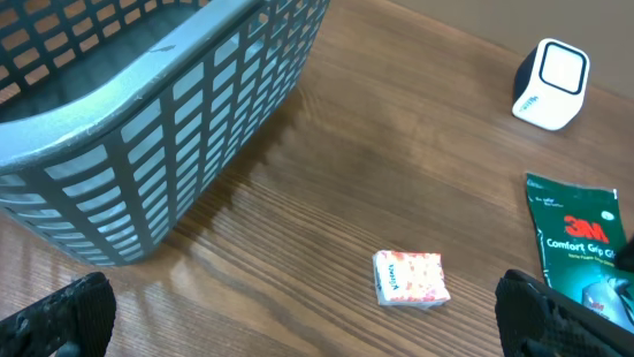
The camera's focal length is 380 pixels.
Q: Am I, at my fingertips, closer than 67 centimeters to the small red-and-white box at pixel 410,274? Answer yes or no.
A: yes
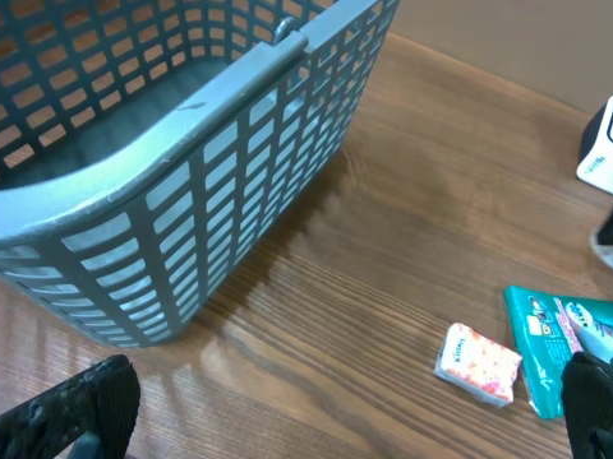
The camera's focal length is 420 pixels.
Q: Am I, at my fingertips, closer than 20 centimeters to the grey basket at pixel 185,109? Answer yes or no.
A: yes
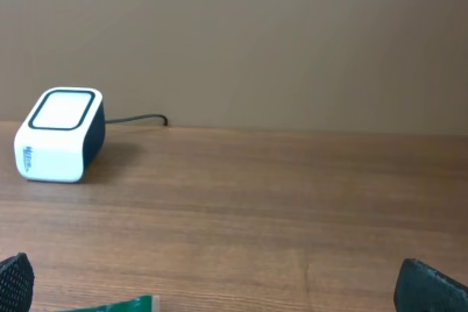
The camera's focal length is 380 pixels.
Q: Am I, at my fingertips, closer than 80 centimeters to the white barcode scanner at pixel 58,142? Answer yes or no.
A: yes
